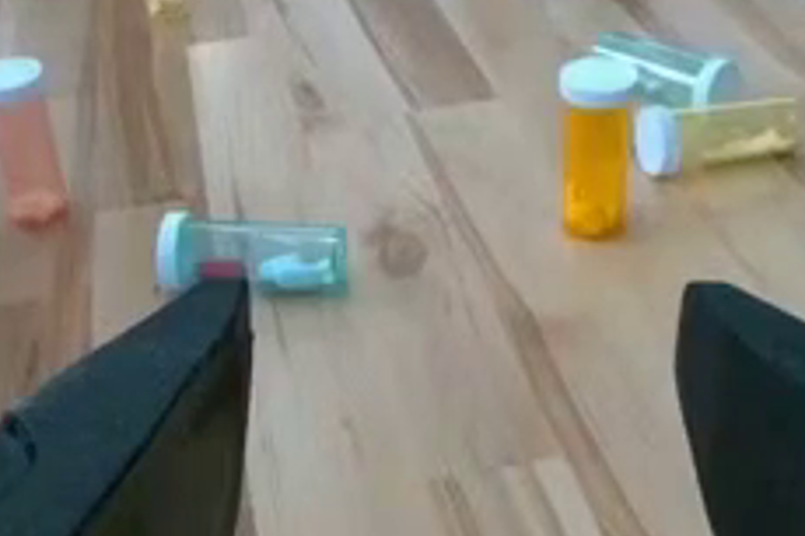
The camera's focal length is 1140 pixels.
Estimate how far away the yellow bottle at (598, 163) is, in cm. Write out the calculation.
Real span: about 6.5 cm
Edges: (598, 57), (598, 236)
Span in pixels = 236 - 57 = 179 px
Depth = focal length * real span / span in pixels = 1140 * 6.5 / 179 = 41.4 cm
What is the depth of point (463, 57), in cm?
53.6
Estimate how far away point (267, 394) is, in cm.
34.7
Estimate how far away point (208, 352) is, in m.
0.09
